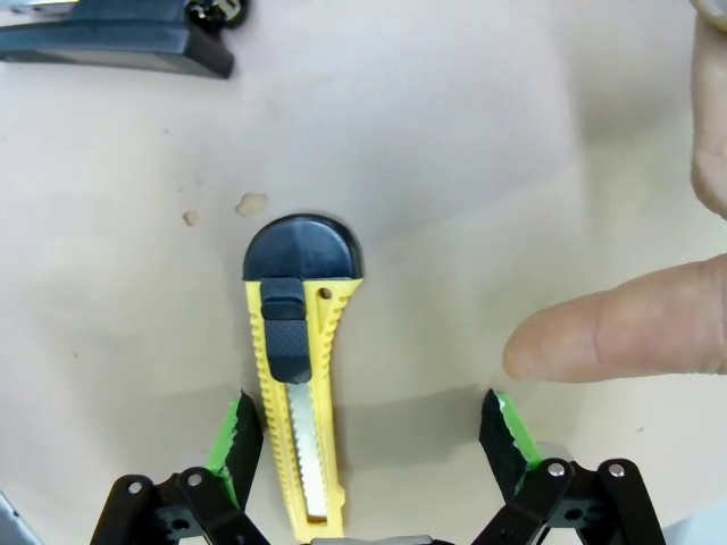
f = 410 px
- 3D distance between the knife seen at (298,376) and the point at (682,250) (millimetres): 144
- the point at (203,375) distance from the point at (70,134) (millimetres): 106
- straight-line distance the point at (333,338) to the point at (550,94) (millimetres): 105
